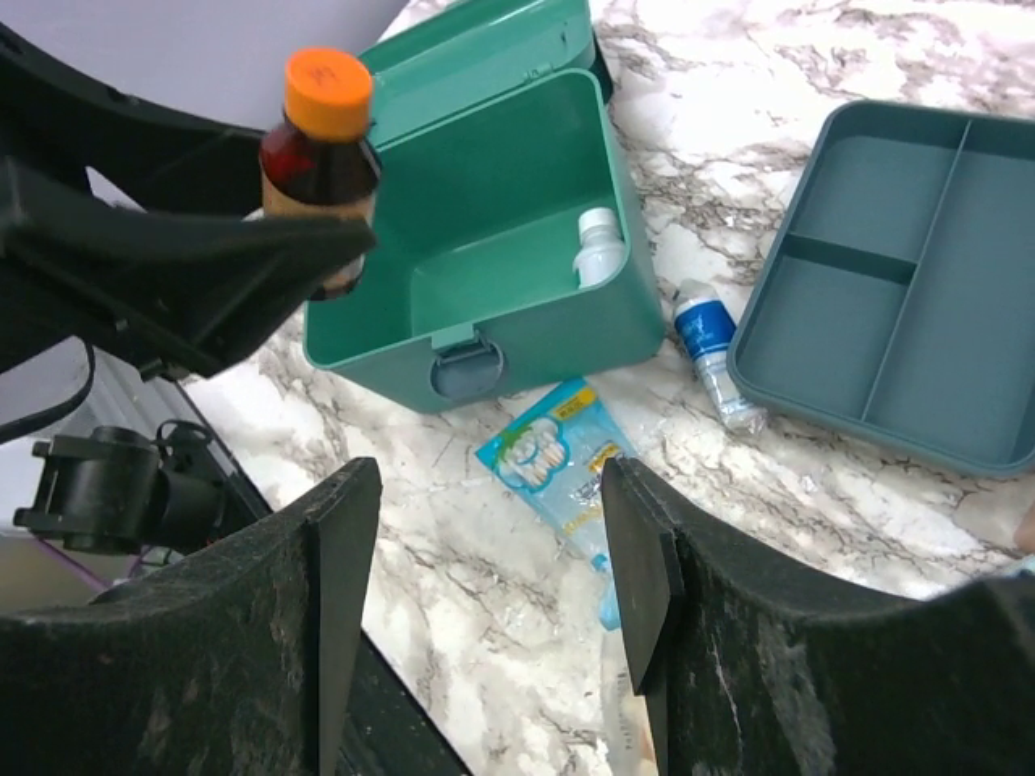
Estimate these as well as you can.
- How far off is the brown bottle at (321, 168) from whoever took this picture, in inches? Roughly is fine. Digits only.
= 9
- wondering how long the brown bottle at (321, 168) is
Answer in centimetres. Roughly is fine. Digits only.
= 6
